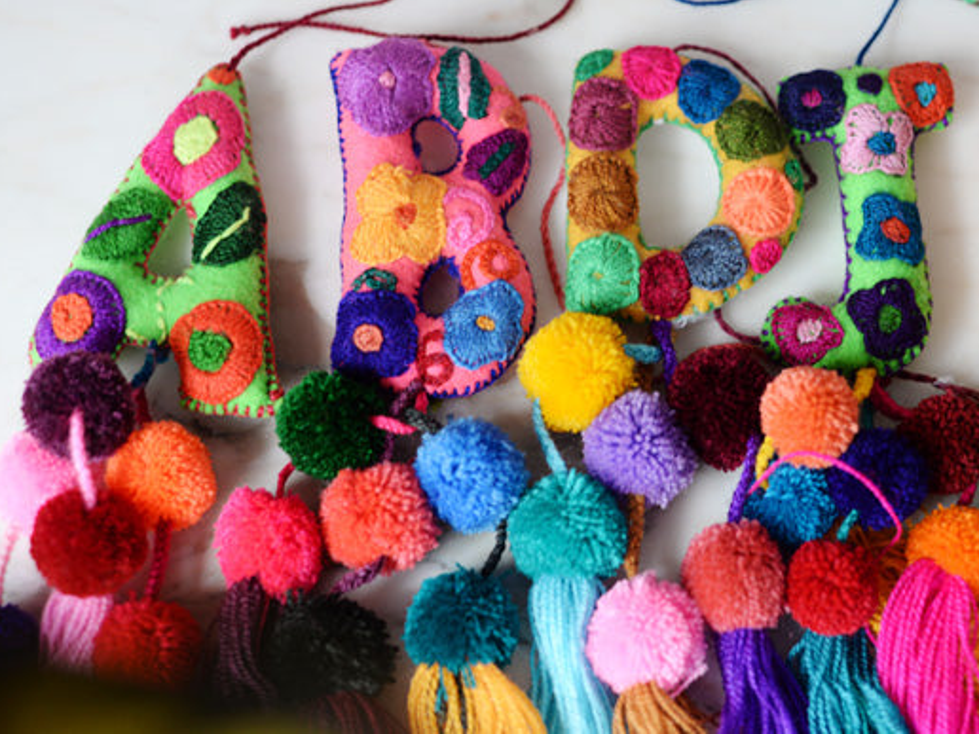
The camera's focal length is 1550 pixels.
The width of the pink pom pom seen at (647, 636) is 3.0 centimeters.
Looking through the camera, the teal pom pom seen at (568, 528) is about 38.1 centimeters away.
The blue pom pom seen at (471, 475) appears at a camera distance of 38.6 centimeters.
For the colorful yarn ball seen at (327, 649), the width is 3.2 centimeters.
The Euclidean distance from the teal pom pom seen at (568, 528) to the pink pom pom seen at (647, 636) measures 3.3 centimeters.
